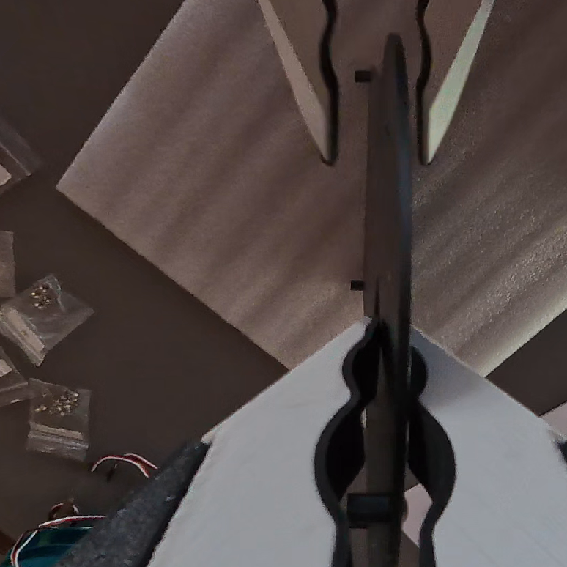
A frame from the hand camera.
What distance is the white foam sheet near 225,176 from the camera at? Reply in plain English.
The range from the camera to the white foam sheet near 225,176 is 37.5 centimeters.
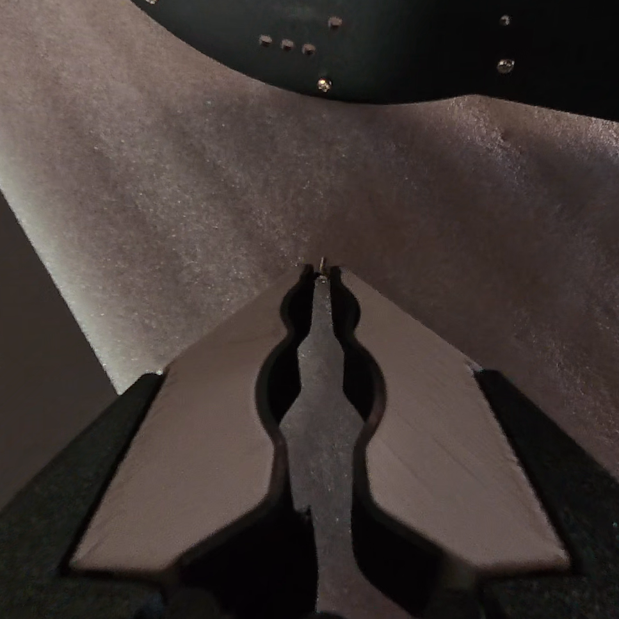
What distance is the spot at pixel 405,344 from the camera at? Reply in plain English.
The range from the camera to the spot at pixel 405,344 is 10.2 centimeters.
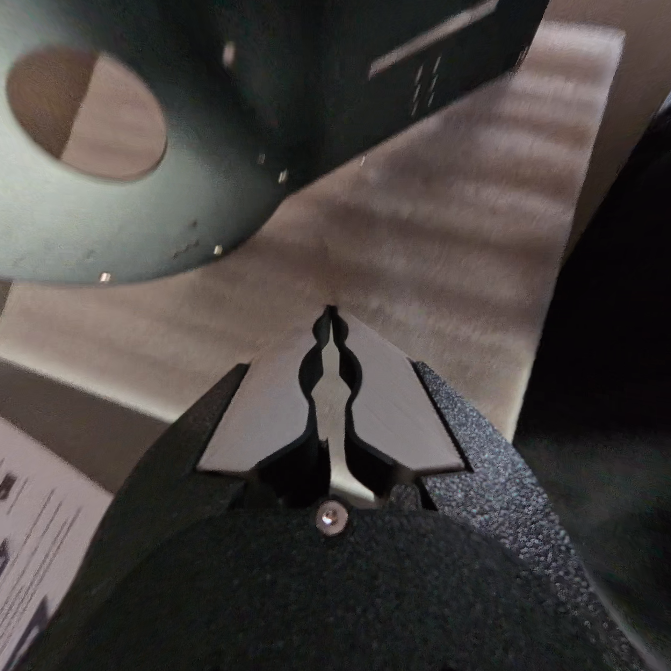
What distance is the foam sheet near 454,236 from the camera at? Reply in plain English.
The range from the camera to the foam sheet near 454,236 is 15.4 centimeters.
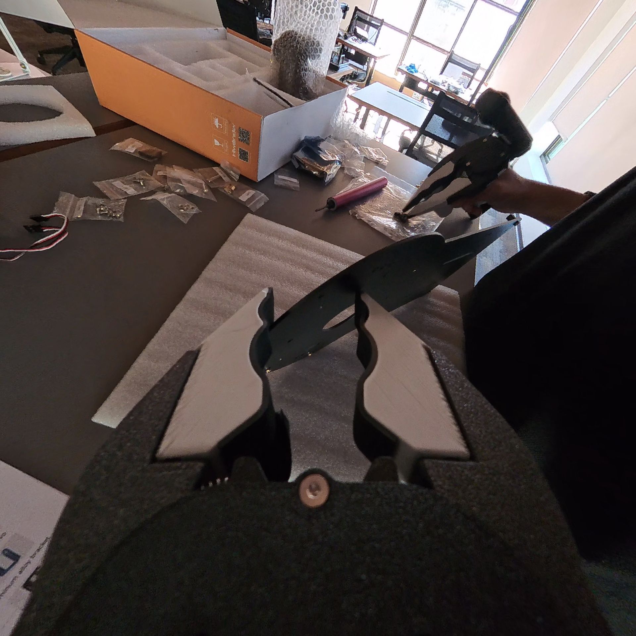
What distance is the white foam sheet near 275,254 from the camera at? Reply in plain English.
The range from the camera to the white foam sheet near 275,254 is 32.7 centimeters.
